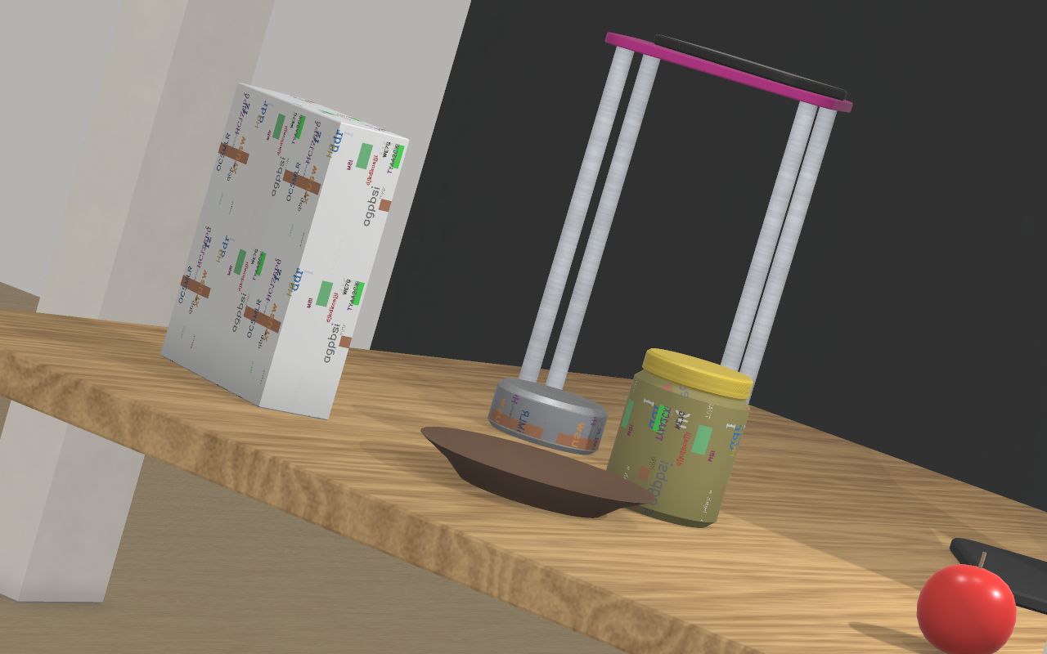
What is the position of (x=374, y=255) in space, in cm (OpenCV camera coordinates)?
(-10.1, -4.8, 249.9)

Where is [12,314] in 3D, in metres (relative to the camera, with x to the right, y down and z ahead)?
(-0.355, -0.009, 2.577)

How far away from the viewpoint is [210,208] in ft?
8.427

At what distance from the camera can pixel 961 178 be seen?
247.33 inches

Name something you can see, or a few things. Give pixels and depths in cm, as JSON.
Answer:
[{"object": "can", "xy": [547, 416], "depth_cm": 269.9}, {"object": "jar", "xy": [681, 436], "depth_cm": 249.4}]

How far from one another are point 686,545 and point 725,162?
4442 mm

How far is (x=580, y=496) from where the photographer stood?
2.375 meters

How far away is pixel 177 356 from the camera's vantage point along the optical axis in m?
2.570

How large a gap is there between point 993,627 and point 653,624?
9.78 inches

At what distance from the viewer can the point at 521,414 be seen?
8.873 ft

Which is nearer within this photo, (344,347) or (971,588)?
(971,588)

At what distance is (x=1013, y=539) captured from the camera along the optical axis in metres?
2.983

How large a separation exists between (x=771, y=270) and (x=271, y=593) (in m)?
2.969

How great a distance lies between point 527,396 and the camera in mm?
2704

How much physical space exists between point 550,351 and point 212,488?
915 millimetres

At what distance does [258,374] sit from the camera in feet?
8.154

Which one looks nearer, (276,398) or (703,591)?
(703,591)

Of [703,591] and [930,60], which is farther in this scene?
[930,60]
